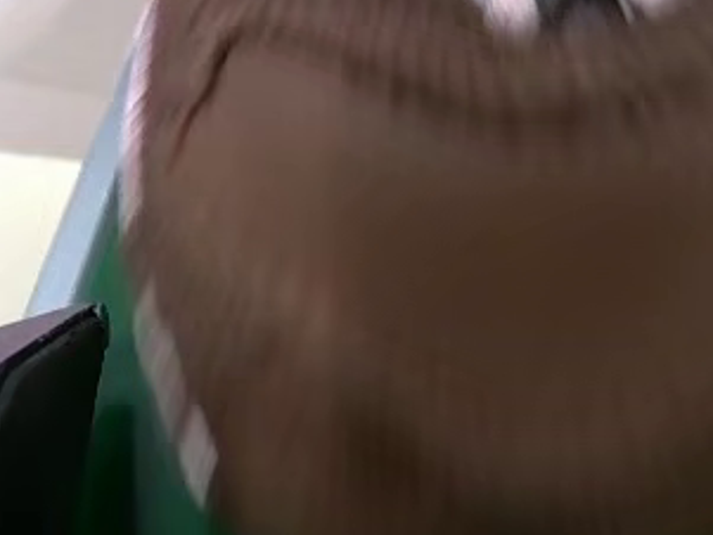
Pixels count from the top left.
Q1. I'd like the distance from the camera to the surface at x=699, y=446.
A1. approx. 0.066m

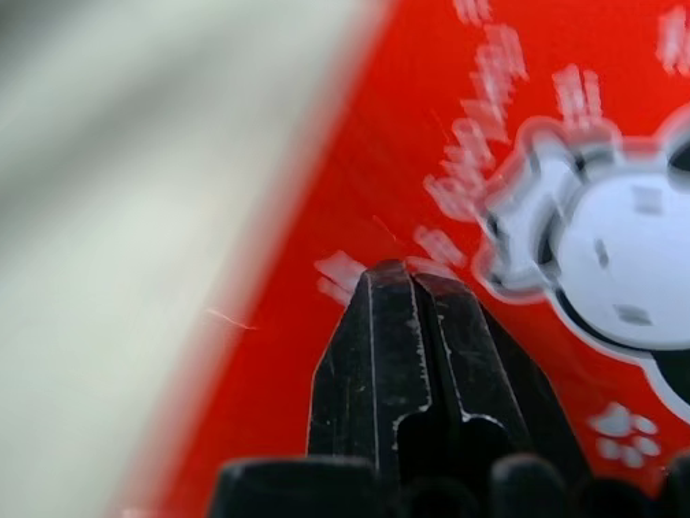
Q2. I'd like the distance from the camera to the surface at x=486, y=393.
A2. approx. 0.064m

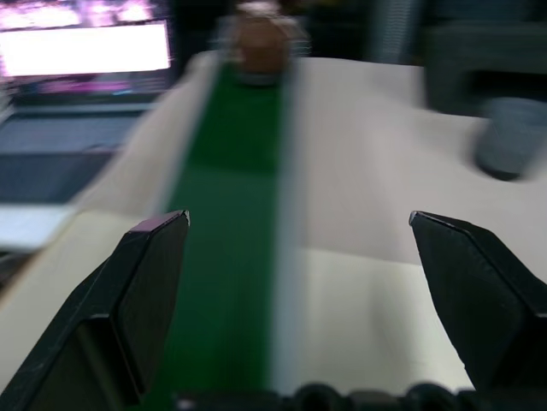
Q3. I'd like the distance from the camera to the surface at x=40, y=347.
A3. approx. 0.056m

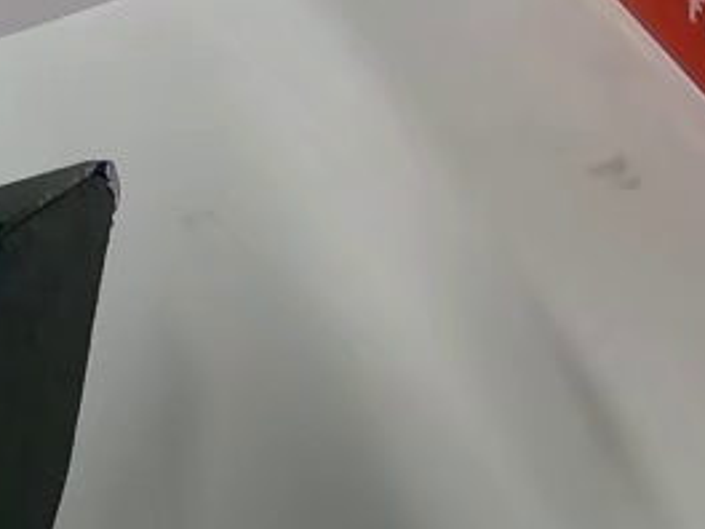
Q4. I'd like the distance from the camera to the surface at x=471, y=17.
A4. approx. 0.257m

